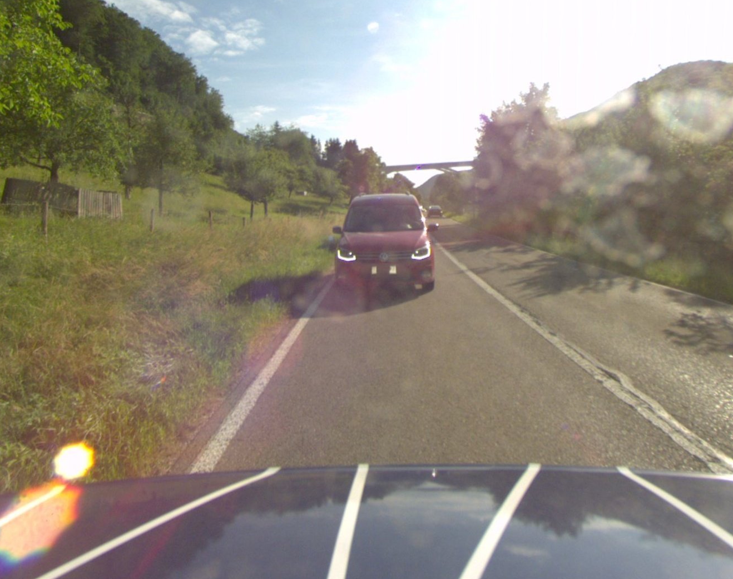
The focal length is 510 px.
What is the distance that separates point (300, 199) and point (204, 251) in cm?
5533

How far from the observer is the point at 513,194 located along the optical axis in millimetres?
26515

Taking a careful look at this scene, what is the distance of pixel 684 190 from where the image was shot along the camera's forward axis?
46.2 feet

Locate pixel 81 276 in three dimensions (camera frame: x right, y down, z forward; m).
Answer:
(-4.28, -0.23, 7.66)

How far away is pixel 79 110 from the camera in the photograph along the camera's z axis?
14.1 m

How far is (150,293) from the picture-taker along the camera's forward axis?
7.71 metres

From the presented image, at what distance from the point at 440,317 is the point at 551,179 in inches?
666

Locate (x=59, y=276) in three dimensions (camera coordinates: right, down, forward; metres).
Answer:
(-4.67, -0.23, 7.75)

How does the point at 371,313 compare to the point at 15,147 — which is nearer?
the point at 371,313

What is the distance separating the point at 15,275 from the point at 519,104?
99.7 ft

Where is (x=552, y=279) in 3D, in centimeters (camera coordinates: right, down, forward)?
(390, -26, 1068)

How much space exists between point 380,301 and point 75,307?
461cm

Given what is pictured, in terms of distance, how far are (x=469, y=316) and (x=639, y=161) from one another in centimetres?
1059

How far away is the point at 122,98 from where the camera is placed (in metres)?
31.1

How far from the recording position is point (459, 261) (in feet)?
47.3

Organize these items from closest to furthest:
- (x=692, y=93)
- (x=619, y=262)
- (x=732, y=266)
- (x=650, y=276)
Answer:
(x=650, y=276) → (x=732, y=266) → (x=619, y=262) → (x=692, y=93)

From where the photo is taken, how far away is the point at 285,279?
1072 centimetres

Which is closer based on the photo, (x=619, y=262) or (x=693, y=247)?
(x=619, y=262)

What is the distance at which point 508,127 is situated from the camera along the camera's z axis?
96.0ft

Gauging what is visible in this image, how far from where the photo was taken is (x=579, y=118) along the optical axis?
29.6 meters

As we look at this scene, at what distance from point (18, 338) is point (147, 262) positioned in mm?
4047

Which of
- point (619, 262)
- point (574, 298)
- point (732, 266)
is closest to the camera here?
point (574, 298)

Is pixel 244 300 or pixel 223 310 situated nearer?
pixel 223 310
